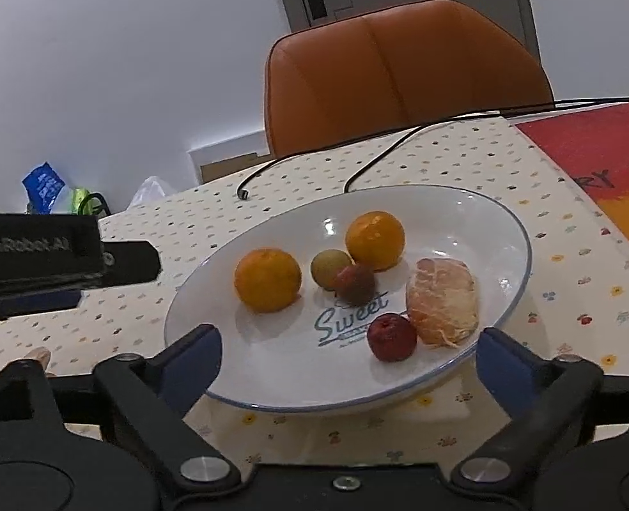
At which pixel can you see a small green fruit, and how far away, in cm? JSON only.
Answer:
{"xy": [329, 267], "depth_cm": 28.9}

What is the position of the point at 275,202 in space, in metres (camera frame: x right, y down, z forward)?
(-0.040, -0.053, 0.479)

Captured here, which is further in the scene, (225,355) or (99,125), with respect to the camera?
(99,125)

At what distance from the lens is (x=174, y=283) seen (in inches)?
15.38

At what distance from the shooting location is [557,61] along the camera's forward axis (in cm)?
138.6

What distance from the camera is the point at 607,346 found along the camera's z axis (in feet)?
0.629

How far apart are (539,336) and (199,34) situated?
1705mm

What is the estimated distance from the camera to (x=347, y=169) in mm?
510

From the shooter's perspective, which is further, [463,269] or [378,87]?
[378,87]

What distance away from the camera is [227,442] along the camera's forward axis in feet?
0.723

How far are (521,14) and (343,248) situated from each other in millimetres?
1600

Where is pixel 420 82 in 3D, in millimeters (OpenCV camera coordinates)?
(169, -275, 715)

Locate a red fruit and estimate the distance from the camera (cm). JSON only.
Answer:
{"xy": [392, 336], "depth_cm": 22.4}

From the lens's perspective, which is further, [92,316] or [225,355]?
[92,316]

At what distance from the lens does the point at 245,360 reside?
260mm

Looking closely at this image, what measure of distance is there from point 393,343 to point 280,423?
6.7 centimetres

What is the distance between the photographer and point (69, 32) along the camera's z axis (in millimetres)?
1593

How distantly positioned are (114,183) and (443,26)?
5.288 ft

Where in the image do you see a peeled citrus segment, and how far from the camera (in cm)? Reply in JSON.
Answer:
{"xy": [443, 300], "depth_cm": 23.2}

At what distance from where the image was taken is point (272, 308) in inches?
11.52

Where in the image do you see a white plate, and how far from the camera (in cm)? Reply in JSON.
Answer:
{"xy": [282, 361], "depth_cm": 25.6}
